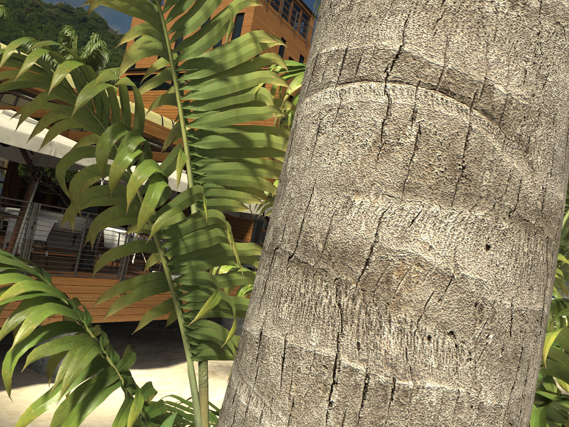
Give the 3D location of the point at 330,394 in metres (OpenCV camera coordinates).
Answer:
(0.05, 0.21, 0.53)

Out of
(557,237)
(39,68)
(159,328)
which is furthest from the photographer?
(159,328)

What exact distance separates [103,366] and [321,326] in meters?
1.70

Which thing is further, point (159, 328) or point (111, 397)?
point (159, 328)

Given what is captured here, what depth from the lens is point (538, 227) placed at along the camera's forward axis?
0.57m

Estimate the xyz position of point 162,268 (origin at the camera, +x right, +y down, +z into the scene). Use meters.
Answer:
(-2.90, 1.54, 11.71)

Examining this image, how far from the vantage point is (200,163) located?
6.90 feet

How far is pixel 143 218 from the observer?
1643 millimetres

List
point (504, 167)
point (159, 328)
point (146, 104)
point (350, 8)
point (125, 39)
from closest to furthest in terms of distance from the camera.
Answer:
1. point (504, 167)
2. point (350, 8)
3. point (125, 39)
4. point (159, 328)
5. point (146, 104)

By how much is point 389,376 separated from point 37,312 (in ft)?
5.32

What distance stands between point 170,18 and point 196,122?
419 millimetres

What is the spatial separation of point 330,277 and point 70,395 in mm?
1596

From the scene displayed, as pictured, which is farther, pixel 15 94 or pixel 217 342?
pixel 15 94

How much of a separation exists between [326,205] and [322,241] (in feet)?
0.14

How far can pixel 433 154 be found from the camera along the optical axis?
0.55m

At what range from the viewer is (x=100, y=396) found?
1.84 m

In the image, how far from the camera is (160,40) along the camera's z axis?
2185mm

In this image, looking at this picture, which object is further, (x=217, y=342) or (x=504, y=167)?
(x=217, y=342)

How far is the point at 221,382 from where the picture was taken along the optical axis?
9.67 m

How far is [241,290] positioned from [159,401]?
1795mm

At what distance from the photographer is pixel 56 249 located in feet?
38.8

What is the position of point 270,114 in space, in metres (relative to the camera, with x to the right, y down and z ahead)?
(-0.05, -0.35, 1.94)

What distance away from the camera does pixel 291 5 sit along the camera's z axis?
34.0m
